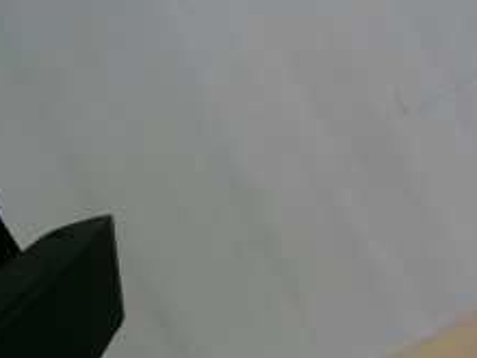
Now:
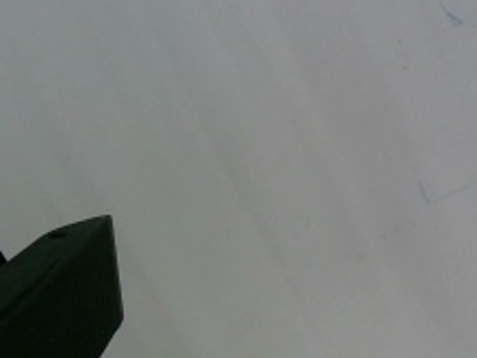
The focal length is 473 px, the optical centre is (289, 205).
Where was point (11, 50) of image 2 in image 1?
[1, 4]
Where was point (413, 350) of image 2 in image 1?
[405, 275]
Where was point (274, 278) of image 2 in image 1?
[256, 206]
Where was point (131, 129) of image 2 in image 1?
[111, 67]
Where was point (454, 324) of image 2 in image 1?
[445, 243]
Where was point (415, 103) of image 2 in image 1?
[381, 18]
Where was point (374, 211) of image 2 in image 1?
[350, 129]
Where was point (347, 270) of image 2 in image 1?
[330, 192]
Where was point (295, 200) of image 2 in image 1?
[272, 124]
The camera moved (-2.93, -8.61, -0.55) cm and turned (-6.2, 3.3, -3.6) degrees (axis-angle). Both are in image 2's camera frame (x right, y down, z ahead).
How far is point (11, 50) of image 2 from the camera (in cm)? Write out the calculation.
Match in image 1: (1, 4)
Lens distortion: small
Without the rotation = (1, 4) rotated by (6.2, -3.3, 3.6) degrees = (-40, -90)
Shift in y = -90 - 50 = -140 px
Pixels from centre = -90 - 205 = -295 px
Depth = (focal length * move down - pixels from centre * move ahead) / shift = (473 * (-8.61) - (-295) * (-0.55)) / (-140) = (-4072.53 - 162.25) / (-140) = -4234.78 / (-140) = 30.2 cm
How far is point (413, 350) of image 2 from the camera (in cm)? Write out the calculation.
Match in image 1: (405, 275)
Lens distortion: small
Without the rotation = (405, 275) rotated by (6.2, -3.3, 3.6) degrees = (372, 229)
Shift in y = 229 - 350 = -121 px
Pixels from centre = 229 - 205 = 24 px
Depth = (focal length * move down - pixels from centre * move ahead) / shift = (473 * (-8.61) - 24 * (-0.55)) / (-121) = (-4072.53 - (-13.2)) / (-121) = -4059.33 / (-121) = 33.5 cm
